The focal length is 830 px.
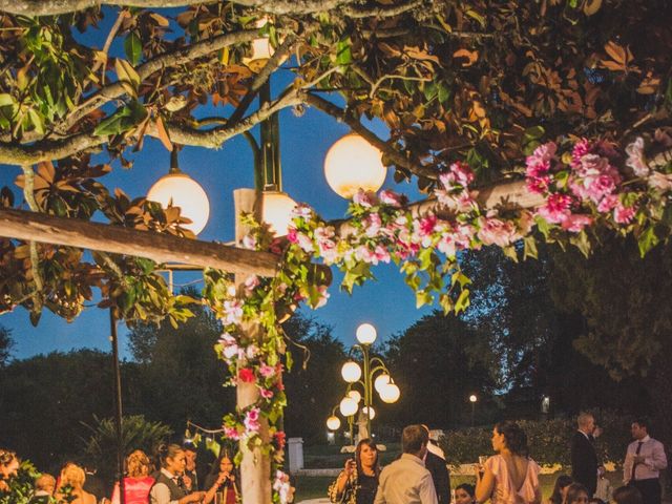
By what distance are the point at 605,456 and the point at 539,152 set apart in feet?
63.2

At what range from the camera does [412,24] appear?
4270 millimetres

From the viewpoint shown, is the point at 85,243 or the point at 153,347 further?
the point at 153,347

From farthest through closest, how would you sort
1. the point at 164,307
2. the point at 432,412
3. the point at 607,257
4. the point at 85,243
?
the point at 432,412 → the point at 607,257 → the point at 164,307 → the point at 85,243

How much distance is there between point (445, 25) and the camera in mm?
4148

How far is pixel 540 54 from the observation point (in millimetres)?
4594

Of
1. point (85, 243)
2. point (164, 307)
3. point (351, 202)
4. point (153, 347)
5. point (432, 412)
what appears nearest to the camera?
point (85, 243)

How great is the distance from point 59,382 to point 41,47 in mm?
30663

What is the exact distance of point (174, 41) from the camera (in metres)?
4.91

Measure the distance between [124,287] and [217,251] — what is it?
87 cm

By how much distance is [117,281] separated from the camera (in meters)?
4.85

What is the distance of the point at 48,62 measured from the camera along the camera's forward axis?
11.1 ft

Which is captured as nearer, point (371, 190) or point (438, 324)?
point (371, 190)

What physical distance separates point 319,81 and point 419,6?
2.83 ft

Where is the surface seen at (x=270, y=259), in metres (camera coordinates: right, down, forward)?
(-0.35, 0.04, 4.46)

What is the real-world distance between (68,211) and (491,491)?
4.17 meters

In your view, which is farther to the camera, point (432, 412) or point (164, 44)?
point (432, 412)

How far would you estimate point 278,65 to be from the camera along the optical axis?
4.61m

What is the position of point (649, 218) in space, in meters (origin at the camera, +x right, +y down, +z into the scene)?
(1.29, -0.14, 3.43)

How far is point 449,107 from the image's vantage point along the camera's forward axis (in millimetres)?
4188

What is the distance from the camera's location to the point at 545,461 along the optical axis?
70.8 ft

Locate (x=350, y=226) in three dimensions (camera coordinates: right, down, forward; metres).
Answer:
(0.07, -0.13, 4.24)

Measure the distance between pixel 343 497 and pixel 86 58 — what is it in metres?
5.23
